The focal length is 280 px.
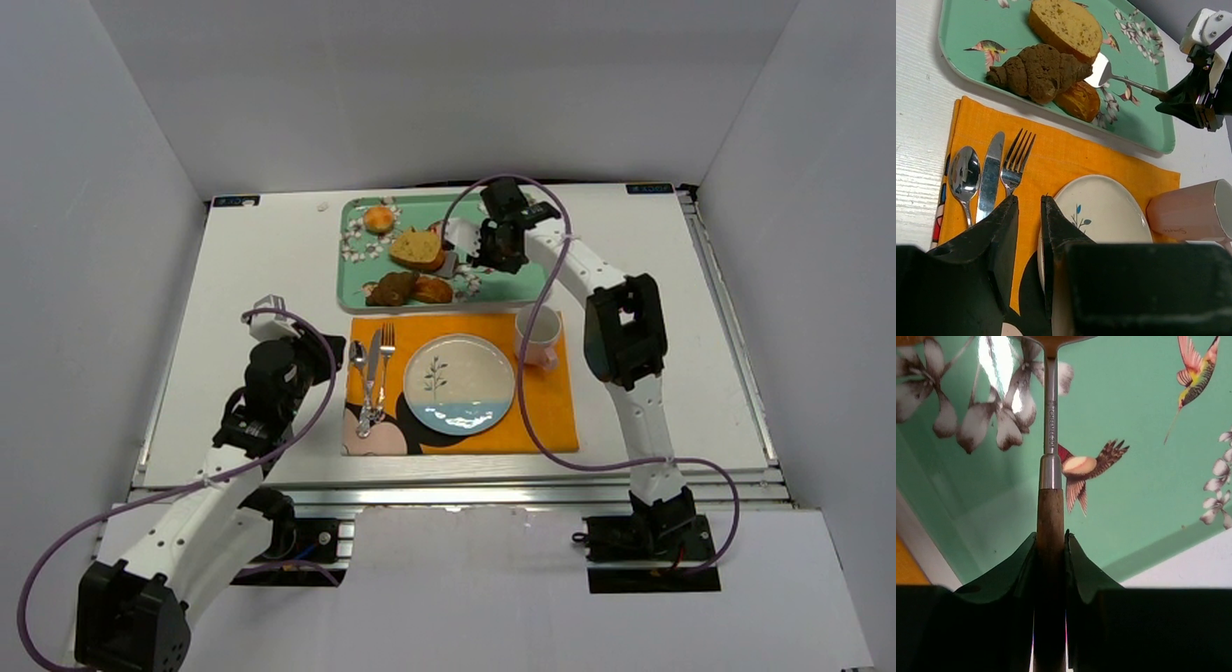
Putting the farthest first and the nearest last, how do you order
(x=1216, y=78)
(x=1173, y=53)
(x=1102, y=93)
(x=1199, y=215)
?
(x=1173, y=53)
(x=1102, y=93)
(x=1199, y=215)
(x=1216, y=78)

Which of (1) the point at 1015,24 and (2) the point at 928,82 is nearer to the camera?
(2) the point at 928,82

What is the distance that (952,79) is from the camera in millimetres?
286

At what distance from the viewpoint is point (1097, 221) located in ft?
1.216

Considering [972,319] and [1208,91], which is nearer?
[972,319]

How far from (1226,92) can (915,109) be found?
350 millimetres

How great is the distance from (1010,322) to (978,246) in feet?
0.764

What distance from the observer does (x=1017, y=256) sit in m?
0.287

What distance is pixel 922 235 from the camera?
0.764 feet

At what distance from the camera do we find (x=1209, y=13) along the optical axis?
299 mm

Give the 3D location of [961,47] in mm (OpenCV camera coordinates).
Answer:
(-115, -136, 299)

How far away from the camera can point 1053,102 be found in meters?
0.378

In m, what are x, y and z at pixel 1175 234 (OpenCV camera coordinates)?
(0.166, 0.099, 0.425)

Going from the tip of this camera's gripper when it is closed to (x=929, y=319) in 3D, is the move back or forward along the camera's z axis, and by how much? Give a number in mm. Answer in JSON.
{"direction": "back", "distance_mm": 109}

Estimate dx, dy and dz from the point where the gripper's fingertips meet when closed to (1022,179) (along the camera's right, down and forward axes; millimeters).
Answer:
(-29, -5, 166)

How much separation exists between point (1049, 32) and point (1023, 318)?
1.155 ft

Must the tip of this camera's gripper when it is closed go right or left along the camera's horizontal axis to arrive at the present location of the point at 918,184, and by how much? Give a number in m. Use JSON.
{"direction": "left", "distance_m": 0.114}

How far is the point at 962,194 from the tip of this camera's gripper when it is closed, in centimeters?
13.2

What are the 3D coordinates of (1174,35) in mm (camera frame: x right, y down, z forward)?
(275, -333, 713)

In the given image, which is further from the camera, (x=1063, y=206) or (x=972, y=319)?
(x=1063, y=206)

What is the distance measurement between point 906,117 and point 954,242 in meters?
0.215

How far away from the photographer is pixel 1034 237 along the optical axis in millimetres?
306

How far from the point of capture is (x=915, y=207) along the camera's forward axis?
0.234 metres

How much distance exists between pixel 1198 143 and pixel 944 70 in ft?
1.881

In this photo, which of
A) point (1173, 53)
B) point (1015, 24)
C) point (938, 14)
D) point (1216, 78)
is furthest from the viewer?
point (1173, 53)

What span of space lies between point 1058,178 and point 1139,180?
170mm

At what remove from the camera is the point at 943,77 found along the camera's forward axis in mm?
280
